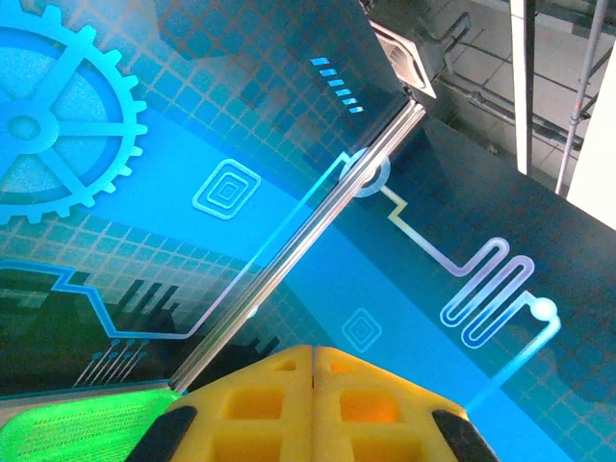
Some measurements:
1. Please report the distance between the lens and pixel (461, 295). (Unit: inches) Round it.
29 inches
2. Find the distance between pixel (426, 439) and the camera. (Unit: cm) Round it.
6 centimeters
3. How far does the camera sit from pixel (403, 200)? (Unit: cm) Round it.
83 centimeters
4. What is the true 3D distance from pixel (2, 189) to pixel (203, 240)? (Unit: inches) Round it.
13 inches
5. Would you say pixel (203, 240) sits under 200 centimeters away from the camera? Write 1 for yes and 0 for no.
1
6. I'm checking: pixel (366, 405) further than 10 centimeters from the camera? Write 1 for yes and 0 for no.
0
